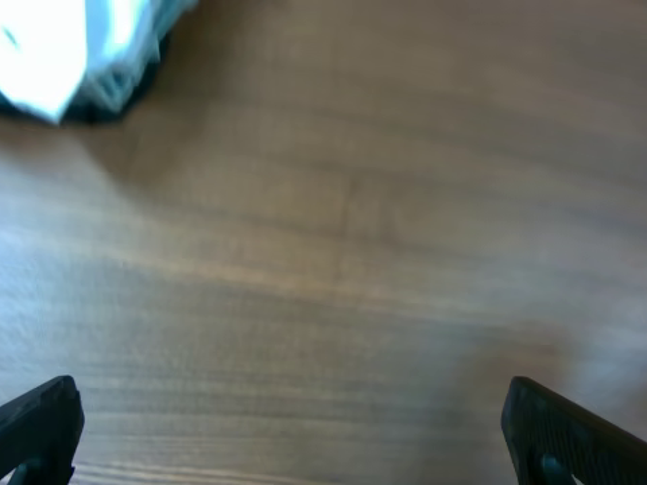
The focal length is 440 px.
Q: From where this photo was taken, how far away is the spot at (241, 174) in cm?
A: I'd estimate 32.7 cm.
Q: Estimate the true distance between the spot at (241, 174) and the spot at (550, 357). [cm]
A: They're about 28.8 cm apart.
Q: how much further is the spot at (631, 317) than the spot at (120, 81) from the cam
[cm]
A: Approximately 12.5 cm.
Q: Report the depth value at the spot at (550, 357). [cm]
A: Looks like 36.5 cm.
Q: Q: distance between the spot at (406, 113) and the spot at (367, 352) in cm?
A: ~20.5 cm
